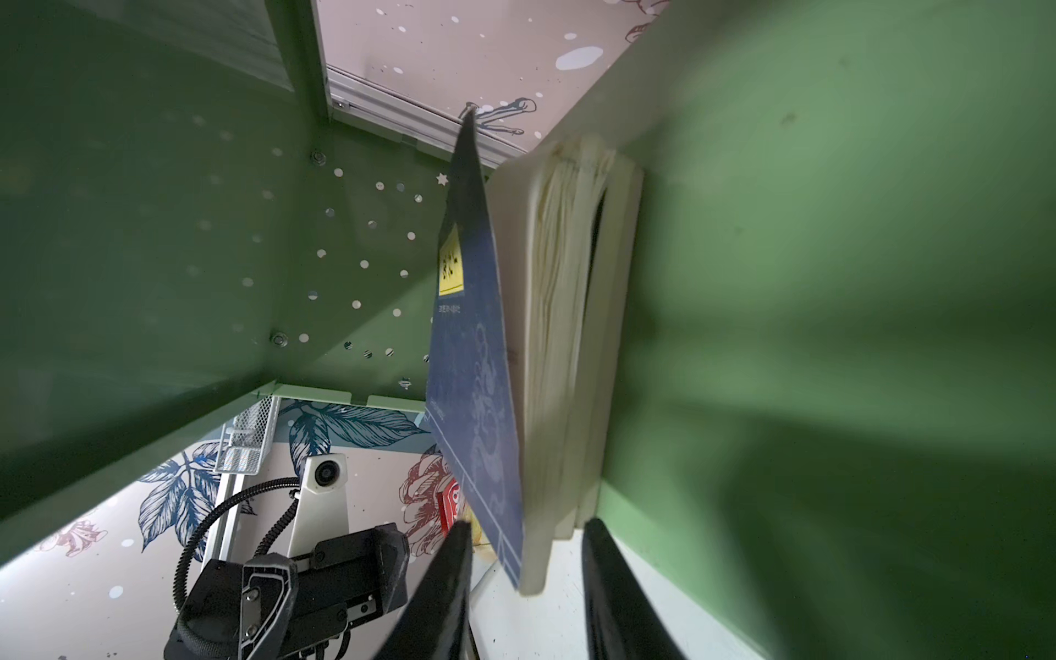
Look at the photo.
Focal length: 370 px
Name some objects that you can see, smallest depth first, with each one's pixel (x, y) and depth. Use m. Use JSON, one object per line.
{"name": "green metal shelf", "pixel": [832, 428], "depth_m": 0.076}
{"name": "white mesh basket", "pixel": [246, 440], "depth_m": 0.557}

